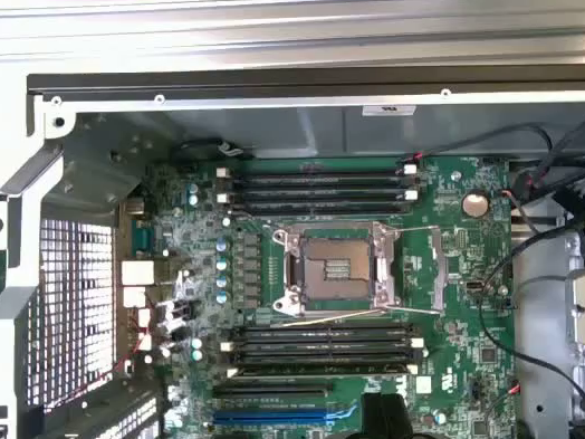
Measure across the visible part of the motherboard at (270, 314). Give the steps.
Real span ≈ 26.3 cm
Edge pixels: (149, 327), (476, 294)
Apparent span = √((476 - 149)² + (327 - 294)²) = 329 px
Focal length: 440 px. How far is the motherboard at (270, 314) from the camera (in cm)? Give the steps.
Distance from the camera = focal length · real span / apparent span = 440 · 26.3 / 329 = 35.2 cm
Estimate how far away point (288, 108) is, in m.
0.218
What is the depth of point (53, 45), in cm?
38.3
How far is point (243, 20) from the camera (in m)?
0.386
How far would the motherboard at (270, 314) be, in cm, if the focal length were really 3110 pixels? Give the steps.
Distance from the camera = focal length · real span / apparent span = 3110 · 26.3 / 329 = 248.6 cm
